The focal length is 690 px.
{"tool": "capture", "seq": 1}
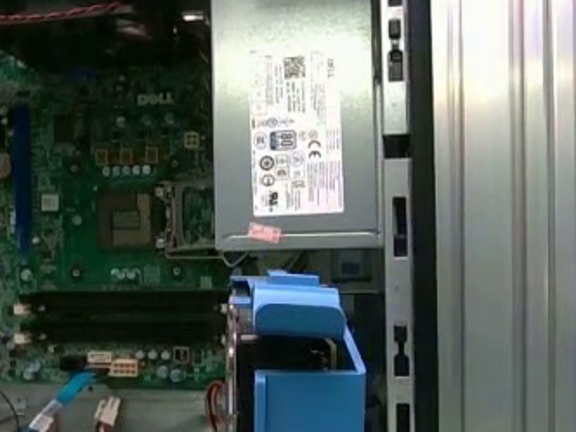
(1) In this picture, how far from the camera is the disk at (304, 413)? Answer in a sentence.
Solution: It's about 12.1 centimetres away.
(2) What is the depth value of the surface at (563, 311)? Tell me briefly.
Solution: 46.1 centimetres, roughly.
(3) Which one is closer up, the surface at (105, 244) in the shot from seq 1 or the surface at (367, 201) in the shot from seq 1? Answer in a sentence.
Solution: It's the surface at (367, 201) in the shot from seq 1.
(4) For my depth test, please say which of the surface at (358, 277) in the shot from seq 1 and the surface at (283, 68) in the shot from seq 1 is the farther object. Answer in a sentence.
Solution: The surface at (358, 277) in the shot from seq 1 is the more distant one.
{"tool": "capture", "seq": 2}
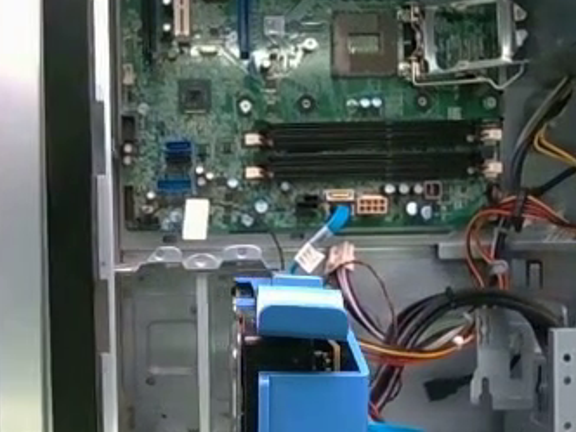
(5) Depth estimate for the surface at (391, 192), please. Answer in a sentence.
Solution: The camera is 43.9 centimetres from the surface at (391, 192).
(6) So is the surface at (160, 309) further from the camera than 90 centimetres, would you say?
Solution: Nope
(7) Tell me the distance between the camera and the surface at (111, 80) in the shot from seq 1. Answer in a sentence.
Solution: It's about 48.2 centimetres away.
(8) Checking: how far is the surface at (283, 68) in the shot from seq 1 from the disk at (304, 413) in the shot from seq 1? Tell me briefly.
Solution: Around 23.1 centimetres.
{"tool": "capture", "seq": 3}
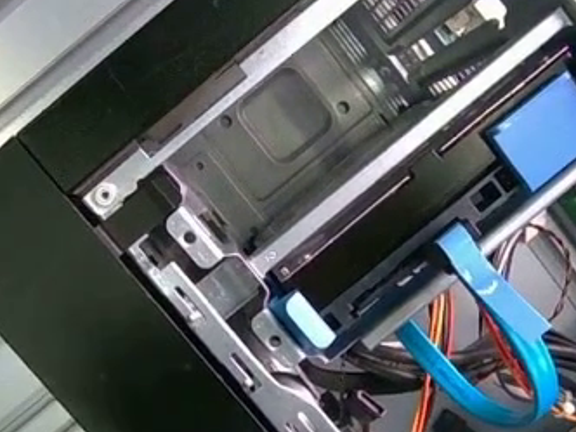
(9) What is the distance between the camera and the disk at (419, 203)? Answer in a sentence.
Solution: It's 19.0 centimetres away.
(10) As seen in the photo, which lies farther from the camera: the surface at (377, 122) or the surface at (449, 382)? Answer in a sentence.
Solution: It would be the surface at (377, 122).
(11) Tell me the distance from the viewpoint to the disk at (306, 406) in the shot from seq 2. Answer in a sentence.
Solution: I'd say 12.3 centimetres.
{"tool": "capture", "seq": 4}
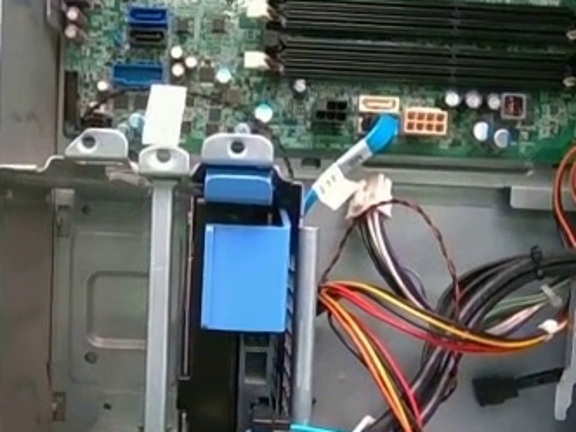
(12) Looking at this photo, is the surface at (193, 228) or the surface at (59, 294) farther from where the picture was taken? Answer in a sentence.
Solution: The surface at (59, 294) is farther.
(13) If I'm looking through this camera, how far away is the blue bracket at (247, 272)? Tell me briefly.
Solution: Estimated at 16.7 centimetres.
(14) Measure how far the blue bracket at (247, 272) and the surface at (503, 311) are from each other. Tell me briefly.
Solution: ~18.1 centimetres
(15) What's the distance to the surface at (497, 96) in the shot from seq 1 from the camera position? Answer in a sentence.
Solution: I'd estimate 47.3 centimetres.
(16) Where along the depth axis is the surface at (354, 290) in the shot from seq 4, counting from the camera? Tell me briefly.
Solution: 27.8 centimetres or so.
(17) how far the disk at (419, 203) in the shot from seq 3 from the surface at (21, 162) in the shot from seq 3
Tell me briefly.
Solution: Around 10.4 centimetres, point to point.
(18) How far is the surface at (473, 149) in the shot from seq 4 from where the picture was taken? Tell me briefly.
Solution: About 31.7 centimetres from the camera.
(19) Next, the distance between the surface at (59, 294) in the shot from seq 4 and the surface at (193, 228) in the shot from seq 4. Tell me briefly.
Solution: Around 16.7 centimetres.
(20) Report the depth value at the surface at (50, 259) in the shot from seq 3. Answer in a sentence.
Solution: It's 16.1 centimetres away.
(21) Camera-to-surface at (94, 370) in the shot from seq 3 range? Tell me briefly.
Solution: 16.3 centimetres, roughly.
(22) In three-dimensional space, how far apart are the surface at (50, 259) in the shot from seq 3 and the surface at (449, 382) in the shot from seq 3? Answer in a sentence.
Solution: It comes to 13.7 centimetres.
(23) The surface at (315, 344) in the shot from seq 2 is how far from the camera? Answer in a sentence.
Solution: The depth is 13.5 centimetres.
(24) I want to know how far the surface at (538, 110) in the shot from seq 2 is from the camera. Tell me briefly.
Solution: Approximately 44.8 centimetres.
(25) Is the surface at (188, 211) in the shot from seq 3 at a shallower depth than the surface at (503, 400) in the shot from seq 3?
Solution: Yep
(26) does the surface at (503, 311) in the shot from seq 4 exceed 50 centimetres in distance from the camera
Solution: Nope
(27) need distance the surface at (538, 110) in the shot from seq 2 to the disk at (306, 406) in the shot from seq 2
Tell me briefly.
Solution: About 37.4 centimetres, straight-line.
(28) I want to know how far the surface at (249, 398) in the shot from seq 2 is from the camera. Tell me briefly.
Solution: Maybe 12.8 centimetres.
